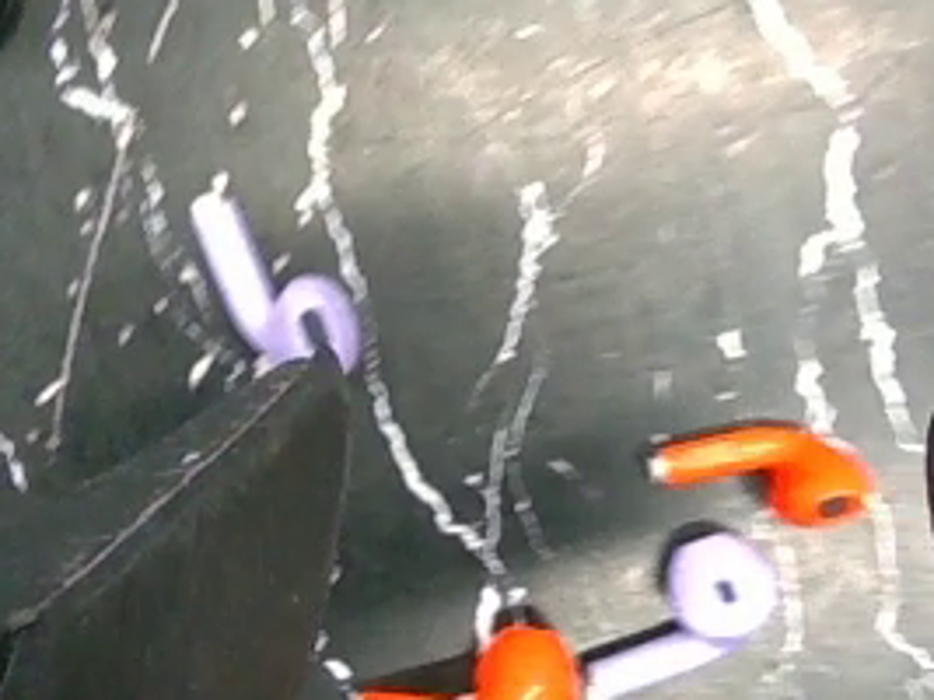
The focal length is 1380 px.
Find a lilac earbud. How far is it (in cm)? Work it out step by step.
Pixel: (309, 316)
Edges: (201, 242), (356, 363)
Size in pixels = √((356 - 201)² + (363 - 242)²) = 197 px
True size ≈ 2.9 cm
Depth = focal length · true size / size in pixels = 1380 · 2.9 / 197 = 20.3 cm
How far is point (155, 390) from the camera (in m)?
0.20
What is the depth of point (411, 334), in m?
0.21
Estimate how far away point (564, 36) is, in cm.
21.2
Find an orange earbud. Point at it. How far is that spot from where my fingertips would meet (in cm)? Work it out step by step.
Where the fingertips would meet: pixel (629, 393), depth ≈ 14.9 cm
Orange earbud: pixel (816, 481), depth ≈ 20.5 cm
Forward = object depth - fingertip depth = 20.5 - 14.9 = 5.6 cm
Right of the fingertips ≈ 2.7 cm
Down from the fingertips ≈ 2.0 cm
Distance = √(forward² + right² + down²) = √(5.6² + 2.7² + 2.0²) = 6.5 cm
